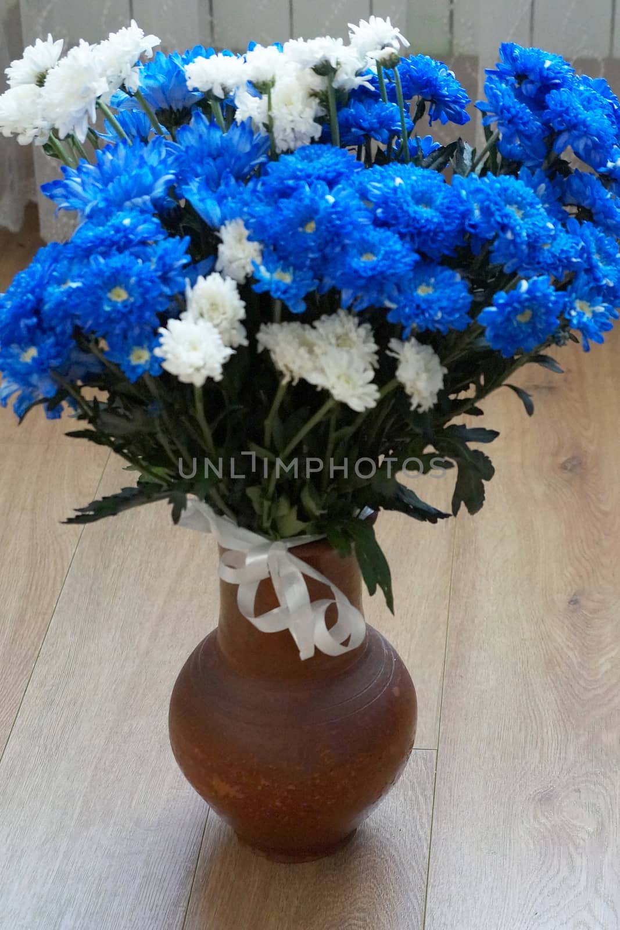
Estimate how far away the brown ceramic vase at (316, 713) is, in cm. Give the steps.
Endpoints: (306, 544), (304, 859)
Actual span ≈ 22.3 cm
Span in pixels = √((306 − 304)² + (859 − 544)²) = 315 px
Focal length ≈ 2220 px
Depth = focal length × actual span / span in pixels = 2220 × 22.3 / 315 = 157.2 cm
